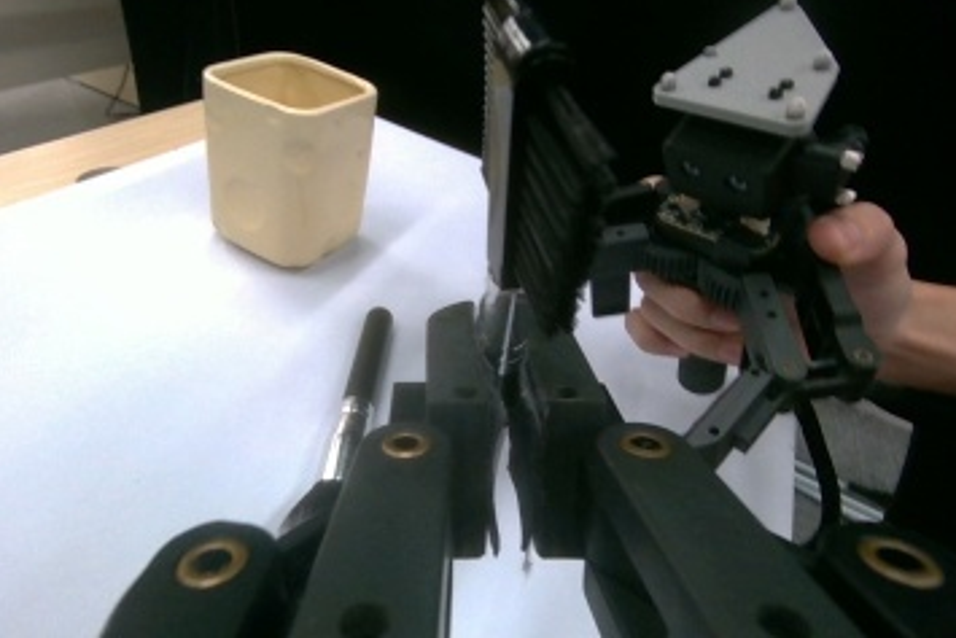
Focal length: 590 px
The cream square cup @ column 311, row 184 measures 3.7 inches across.
The longest measurement of the cream square cup @ column 311, row 184 is around 5.4 inches.
